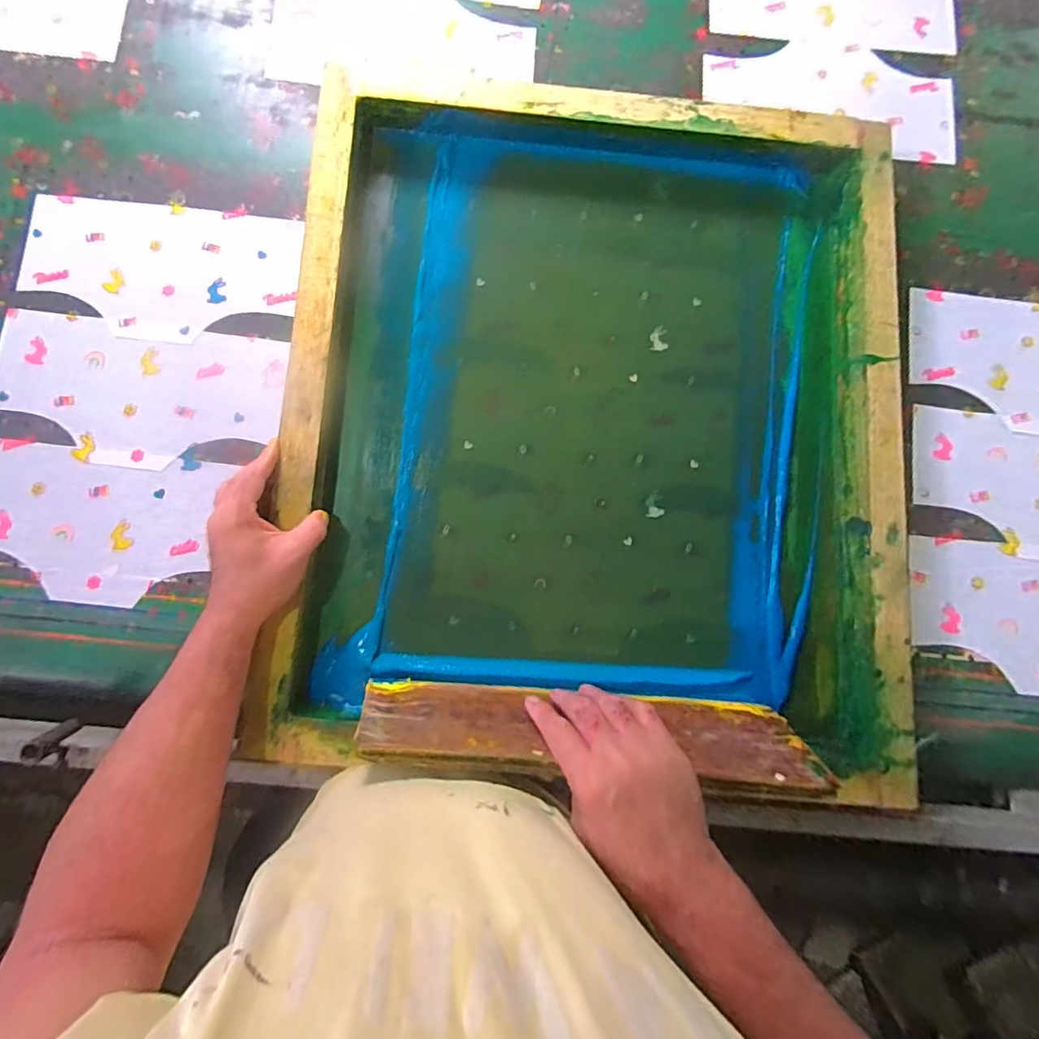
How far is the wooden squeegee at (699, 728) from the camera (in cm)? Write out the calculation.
Opposite edges: (356, 725), (825, 765)
Actual size ≈ 41.6 cm
Size in pixels = √((825 - 356)² + (765 - 725)²) = 471 px
Focal length ≈ 520 px
Depth = focal length · actual size / size in pixels = 520 · 41.6 / 471 = 45.9 cm
